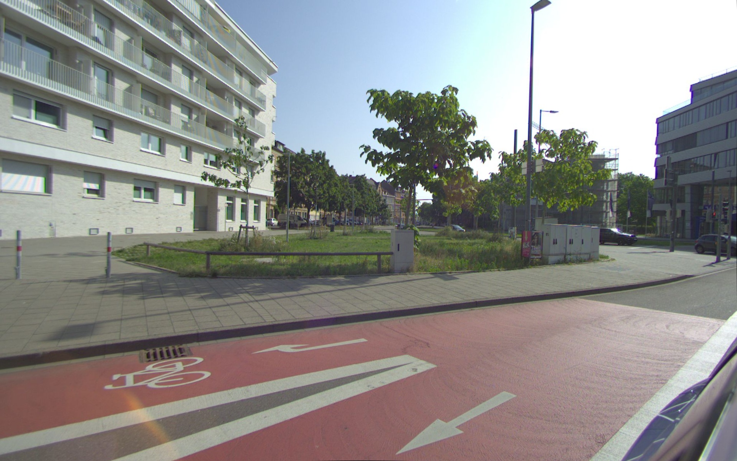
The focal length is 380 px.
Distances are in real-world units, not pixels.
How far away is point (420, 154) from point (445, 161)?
772mm

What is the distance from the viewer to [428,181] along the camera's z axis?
1268 cm

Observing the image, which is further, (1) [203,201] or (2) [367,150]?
(1) [203,201]

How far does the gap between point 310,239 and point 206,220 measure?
13.4 meters

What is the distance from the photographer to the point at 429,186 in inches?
491

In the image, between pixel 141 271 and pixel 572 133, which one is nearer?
pixel 141 271

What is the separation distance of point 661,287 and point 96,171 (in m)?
26.0

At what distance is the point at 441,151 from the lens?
1117 cm

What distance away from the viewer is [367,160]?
44.2 ft

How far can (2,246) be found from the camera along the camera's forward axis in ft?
46.9

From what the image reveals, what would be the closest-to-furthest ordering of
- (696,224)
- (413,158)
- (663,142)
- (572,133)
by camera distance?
1. (413,158)
2. (572,133)
3. (696,224)
4. (663,142)

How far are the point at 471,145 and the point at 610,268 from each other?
6.25m

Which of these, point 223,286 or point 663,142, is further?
point 663,142

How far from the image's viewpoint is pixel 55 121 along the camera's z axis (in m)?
18.8

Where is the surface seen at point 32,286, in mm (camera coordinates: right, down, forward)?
(-6101, 1058, 7008)

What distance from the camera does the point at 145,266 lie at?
404 inches

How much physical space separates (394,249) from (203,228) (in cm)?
2785

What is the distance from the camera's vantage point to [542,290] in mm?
8512

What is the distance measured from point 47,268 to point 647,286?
1521cm

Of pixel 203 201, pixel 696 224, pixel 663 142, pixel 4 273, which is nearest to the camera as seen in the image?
pixel 4 273

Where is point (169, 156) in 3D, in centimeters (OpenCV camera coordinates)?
(-1361, -468, 2679)

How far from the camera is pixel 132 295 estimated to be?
6.61m

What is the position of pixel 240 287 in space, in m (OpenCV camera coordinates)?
(-2.44, 1.17, 7.54)
